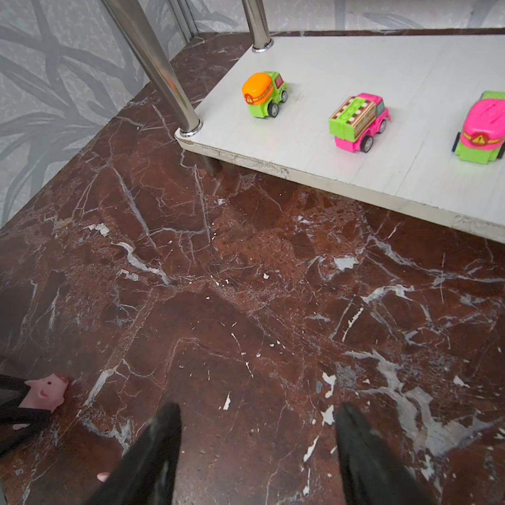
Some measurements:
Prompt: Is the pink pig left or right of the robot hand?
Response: Left.

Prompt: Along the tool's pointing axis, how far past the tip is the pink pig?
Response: 14 centimetres.

